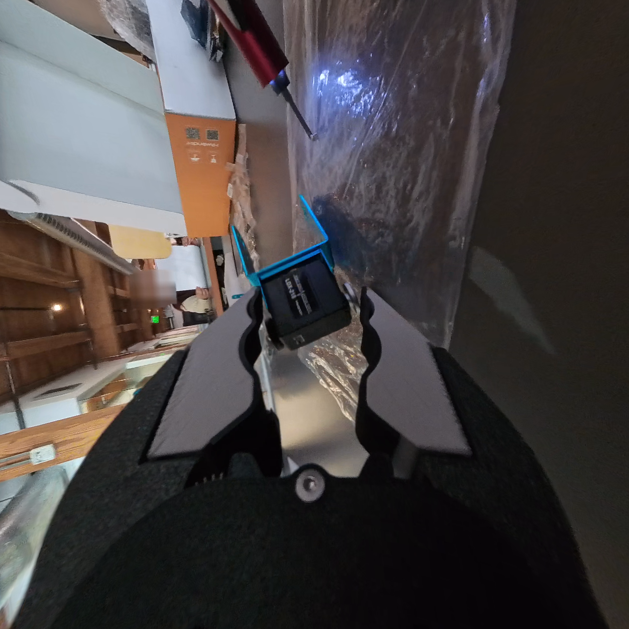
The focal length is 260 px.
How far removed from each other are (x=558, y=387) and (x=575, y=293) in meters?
0.029

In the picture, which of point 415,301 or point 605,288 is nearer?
point 605,288

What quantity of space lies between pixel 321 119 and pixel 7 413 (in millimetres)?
4793

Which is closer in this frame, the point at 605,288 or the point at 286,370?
the point at 605,288

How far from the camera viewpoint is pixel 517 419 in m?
0.090

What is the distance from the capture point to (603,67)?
2.37 inches

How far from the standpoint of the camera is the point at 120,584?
0.131 feet

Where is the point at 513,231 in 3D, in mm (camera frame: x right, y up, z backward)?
(62, 26, -82)

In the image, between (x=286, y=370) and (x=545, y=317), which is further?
(x=286, y=370)

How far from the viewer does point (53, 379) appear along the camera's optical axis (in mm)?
4767

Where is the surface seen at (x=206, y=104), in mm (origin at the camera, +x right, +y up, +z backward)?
(-141, 273, -343)

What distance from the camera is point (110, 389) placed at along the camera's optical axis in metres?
4.298

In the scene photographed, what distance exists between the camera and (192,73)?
0.350 meters

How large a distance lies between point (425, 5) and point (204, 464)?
0.163m

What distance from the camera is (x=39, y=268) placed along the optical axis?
4.409 m

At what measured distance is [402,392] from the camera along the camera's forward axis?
0.248ft

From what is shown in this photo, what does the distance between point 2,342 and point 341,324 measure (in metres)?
4.921
